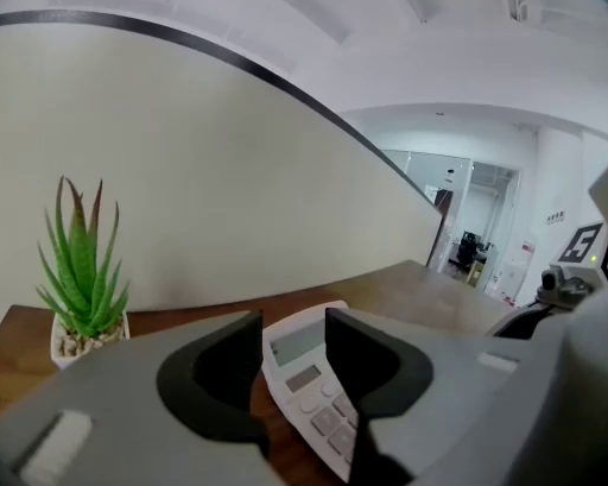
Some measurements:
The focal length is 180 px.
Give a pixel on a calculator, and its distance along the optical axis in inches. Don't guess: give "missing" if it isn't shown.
column 312, row 384, 4.6 inches

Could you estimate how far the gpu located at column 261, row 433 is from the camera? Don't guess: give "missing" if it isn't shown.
missing

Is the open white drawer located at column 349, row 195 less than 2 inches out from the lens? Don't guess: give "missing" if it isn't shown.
missing

